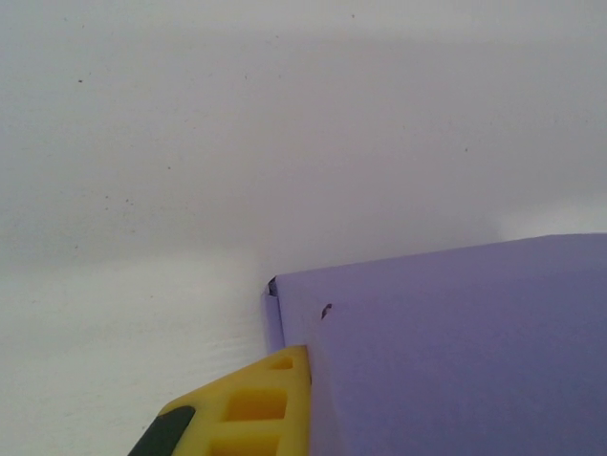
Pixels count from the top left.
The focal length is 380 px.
**Question:** Could you estimate how far the point at [14, 73] is from the camera?
**Answer:** About 19.1 cm

**Question:** I'd like the distance from the camera to the point at [376, 123].
**Answer:** About 23.1 cm

**Question:** Estimate the distance between the camera and the point at [234, 301].
**Answer:** About 19.5 cm

**Question:** How far does the point at [487, 163] lie from the point of view of this shot?
**Answer:** About 24.4 cm

**Question:** farther from camera: the point at [398, 96] or the point at [423, 408]?
**Answer:** The point at [398, 96]

**Question:** how far away is the point at [582, 155] from the camera in this shot
**Answer:** About 26.1 cm

**Question:** Based on this photo, what's the distance between the point at [398, 96] and the point at [14, 73]?
**Answer:** About 21.5 cm

